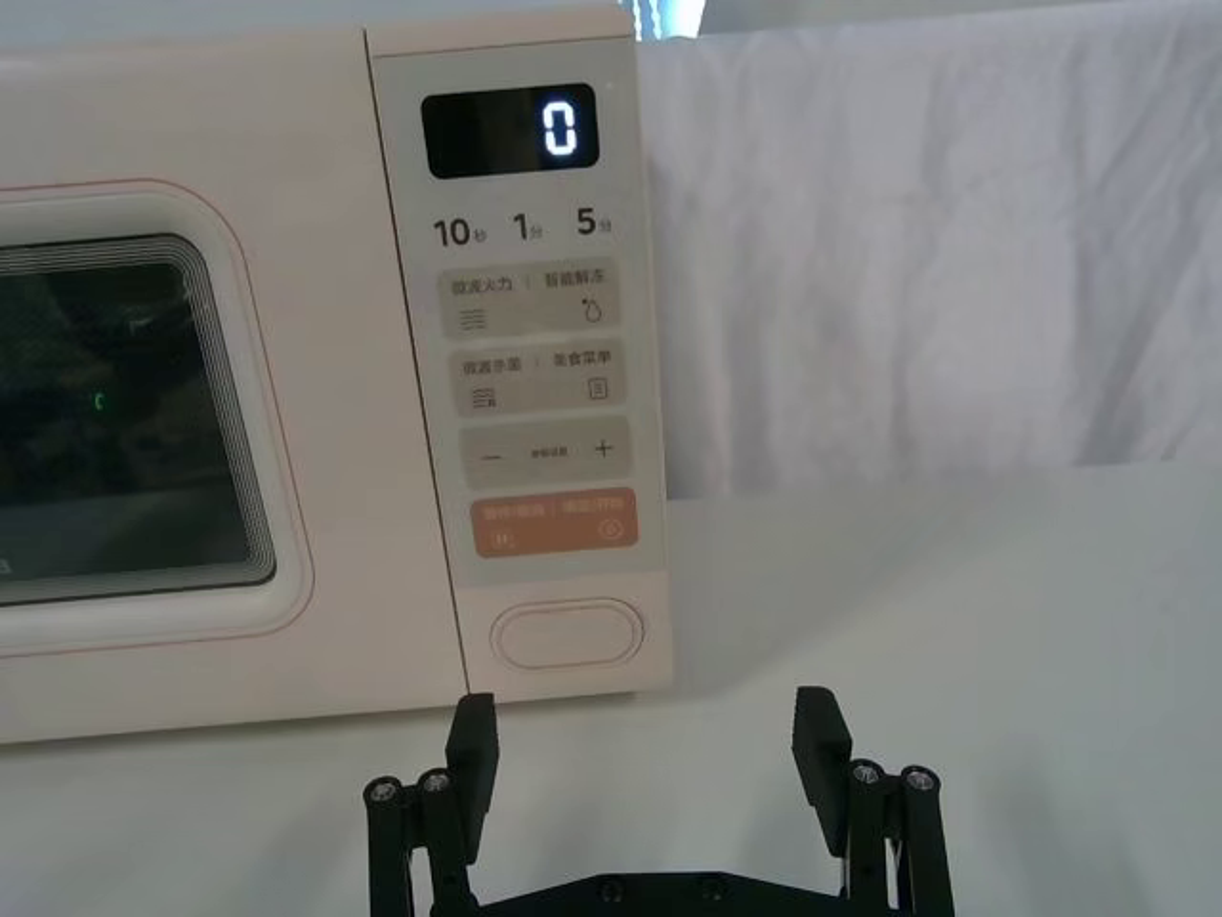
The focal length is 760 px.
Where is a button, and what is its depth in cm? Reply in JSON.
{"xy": [566, 633], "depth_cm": 28.2}
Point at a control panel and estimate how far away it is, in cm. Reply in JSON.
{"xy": [527, 363], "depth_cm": 24.9}
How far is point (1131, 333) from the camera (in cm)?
56.0
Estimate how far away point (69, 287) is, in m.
0.238
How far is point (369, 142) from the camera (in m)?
0.225
